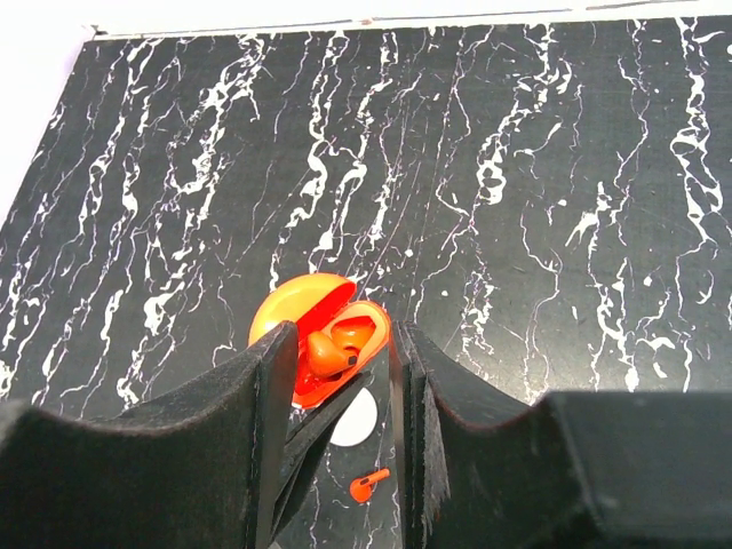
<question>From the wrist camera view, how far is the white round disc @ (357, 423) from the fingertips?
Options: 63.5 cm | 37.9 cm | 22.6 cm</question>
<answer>22.6 cm</answer>
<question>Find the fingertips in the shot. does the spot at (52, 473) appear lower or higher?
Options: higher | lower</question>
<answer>lower</answer>
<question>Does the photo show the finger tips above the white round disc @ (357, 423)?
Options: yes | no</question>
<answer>yes</answer>
